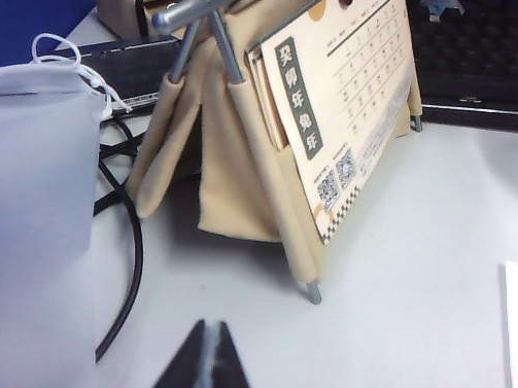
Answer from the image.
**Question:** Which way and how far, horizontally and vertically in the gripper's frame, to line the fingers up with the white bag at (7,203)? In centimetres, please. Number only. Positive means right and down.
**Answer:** [-13.4, 8.1]

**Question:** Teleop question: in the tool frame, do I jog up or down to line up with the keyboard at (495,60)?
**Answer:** down

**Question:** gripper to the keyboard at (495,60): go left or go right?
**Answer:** right

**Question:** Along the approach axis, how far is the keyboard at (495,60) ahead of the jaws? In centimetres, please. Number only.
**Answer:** 30.8

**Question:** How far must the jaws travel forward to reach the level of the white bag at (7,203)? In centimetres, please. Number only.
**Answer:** 15.1

